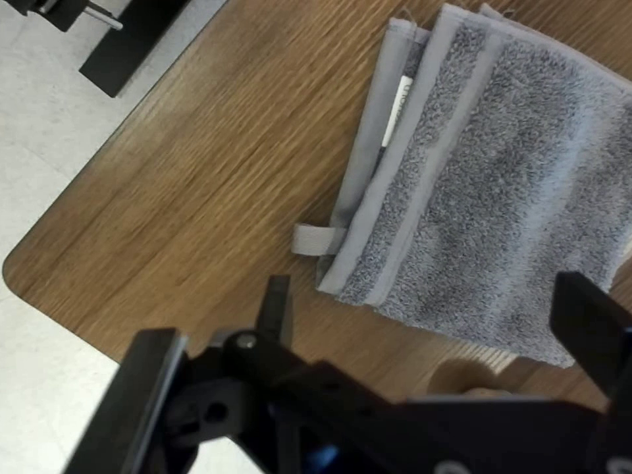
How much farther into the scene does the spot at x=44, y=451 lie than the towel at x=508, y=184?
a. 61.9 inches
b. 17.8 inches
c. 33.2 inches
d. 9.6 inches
c

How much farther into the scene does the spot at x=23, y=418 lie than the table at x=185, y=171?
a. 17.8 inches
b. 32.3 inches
b

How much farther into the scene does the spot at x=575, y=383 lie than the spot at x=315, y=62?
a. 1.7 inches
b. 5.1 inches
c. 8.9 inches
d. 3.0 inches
d

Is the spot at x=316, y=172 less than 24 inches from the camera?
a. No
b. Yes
b

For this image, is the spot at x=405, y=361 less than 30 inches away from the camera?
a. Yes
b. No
a

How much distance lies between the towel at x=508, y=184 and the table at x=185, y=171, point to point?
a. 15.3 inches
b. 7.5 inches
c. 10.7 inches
b

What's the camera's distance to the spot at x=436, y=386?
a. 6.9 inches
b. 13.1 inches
b

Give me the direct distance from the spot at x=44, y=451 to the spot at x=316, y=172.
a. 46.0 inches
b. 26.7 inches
a

